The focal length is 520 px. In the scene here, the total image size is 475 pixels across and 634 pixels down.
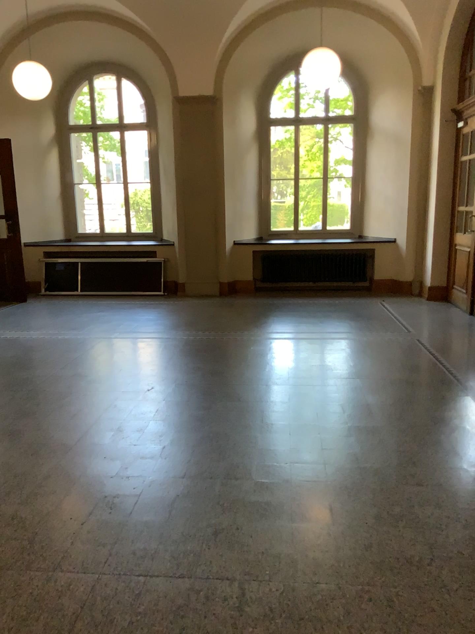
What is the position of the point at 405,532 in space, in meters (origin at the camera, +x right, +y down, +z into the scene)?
(0.77, 1.02, 2.40)

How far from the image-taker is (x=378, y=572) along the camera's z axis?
2.15 m

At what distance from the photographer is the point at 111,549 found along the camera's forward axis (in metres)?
2.33

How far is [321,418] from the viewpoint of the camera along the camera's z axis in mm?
3729

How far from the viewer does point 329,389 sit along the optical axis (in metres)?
4.32

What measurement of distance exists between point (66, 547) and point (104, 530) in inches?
7.3

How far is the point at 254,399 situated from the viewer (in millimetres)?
4156

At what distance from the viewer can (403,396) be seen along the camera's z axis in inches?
161

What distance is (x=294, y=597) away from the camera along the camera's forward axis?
6.68 ft

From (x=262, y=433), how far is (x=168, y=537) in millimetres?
1221

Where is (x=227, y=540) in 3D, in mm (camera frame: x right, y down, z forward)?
(-40, 1046, 2391)

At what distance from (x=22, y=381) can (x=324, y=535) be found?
3220 mm

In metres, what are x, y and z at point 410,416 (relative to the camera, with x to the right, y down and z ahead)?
(1.23, 0.75, 3.72)

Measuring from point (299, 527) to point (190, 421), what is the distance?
1432 millimetres

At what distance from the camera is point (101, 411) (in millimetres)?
3926

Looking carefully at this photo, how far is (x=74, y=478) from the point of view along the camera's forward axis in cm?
296

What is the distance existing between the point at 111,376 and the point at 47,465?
1678 millimetres
